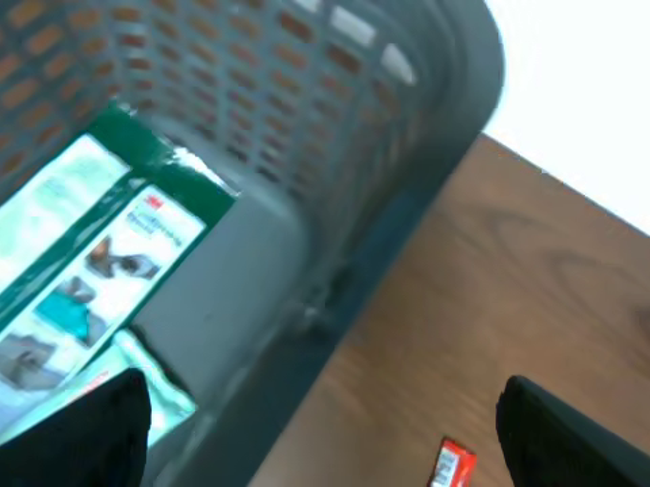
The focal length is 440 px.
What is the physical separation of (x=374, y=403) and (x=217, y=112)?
0.288 meters

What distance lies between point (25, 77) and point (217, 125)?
139 mm

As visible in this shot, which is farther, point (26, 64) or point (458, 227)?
point (458, 227)

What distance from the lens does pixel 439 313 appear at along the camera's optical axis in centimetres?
43.6

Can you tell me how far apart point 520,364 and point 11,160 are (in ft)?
1.570

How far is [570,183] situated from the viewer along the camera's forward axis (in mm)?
512

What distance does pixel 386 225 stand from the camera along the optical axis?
0.146m

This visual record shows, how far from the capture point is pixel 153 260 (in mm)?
368

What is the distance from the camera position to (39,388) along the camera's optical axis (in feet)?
1.039

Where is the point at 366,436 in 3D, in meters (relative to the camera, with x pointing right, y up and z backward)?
(0.036, -0.170, -0.386)

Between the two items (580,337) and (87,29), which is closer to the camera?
(87,29)

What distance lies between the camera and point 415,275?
1.464 feet

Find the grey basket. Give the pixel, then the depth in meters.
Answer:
(339, 203), 0.332 meters

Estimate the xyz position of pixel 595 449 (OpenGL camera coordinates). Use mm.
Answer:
(39, -30, -63)

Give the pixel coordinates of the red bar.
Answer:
(455,464)

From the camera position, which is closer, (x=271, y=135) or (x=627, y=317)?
(x=271, y=135)

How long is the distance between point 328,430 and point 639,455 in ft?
1.150

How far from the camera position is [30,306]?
330 millimetres

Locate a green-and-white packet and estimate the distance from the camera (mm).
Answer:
(41,283), 336 mm

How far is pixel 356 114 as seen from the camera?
271 millimetres
